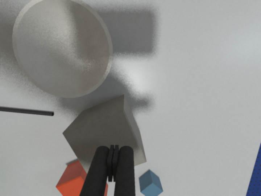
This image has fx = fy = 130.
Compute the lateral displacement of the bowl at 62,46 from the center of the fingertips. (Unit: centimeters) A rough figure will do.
Left by 5 cm.
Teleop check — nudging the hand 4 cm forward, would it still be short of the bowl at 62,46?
Yes.
